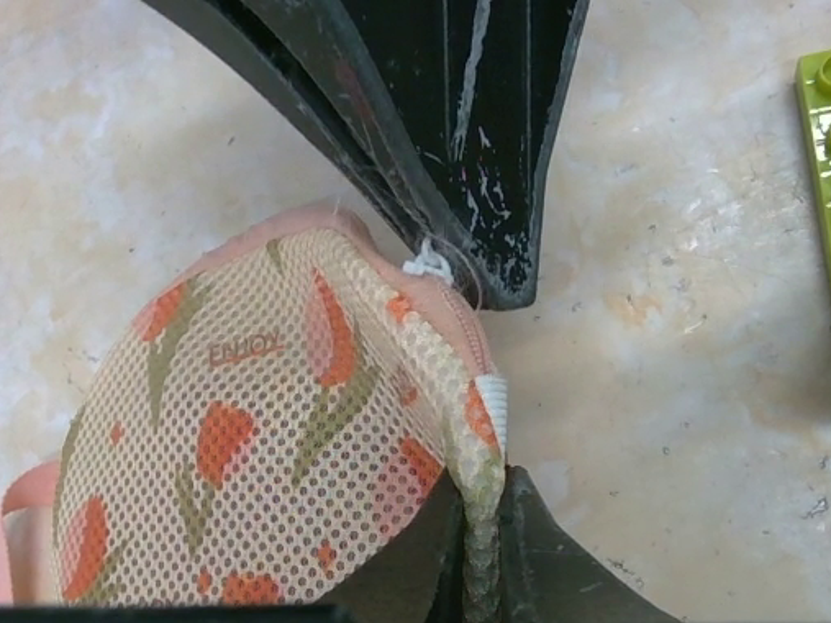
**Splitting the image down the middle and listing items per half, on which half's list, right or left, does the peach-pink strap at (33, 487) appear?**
left

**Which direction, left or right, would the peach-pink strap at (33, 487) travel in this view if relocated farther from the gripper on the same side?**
left

